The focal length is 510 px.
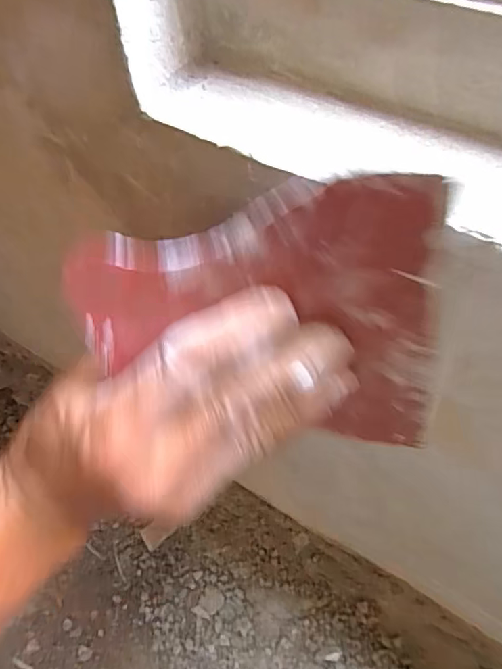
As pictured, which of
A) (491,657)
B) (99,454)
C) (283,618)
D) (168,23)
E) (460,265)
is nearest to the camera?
(460,265)

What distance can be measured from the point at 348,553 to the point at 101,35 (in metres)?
0.575

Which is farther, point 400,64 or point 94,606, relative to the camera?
point 94,606

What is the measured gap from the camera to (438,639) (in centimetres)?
57.1

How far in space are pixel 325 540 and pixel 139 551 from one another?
0.845 feet

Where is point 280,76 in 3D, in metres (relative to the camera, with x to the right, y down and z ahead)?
(0.011, -0.097, 0.190)

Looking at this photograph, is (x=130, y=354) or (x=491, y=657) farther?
(x=491, y=657)

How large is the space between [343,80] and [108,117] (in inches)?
3.60

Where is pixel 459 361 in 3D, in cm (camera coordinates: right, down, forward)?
(8.0, 1.0, 19.4)

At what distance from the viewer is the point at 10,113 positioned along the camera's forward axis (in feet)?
0.788

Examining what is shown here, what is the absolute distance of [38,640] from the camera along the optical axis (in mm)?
636

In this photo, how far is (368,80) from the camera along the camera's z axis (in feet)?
0.563

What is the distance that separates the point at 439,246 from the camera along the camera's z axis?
0.153m

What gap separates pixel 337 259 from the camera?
17.8cm

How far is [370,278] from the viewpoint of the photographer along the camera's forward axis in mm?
179

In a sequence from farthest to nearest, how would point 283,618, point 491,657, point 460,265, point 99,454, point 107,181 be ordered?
point 283,618 → point 491,657 → point 107,181 → point 99,454 → point 460,265

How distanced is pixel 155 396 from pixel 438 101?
14.5cm

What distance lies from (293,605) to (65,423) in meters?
0.517

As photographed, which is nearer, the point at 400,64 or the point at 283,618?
the point at 400,64

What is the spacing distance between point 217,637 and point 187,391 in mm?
549

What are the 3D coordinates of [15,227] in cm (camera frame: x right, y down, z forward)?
(-16.7, -7.6, 36.0)

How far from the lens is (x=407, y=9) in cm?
14.8

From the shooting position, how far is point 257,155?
0.168 metres
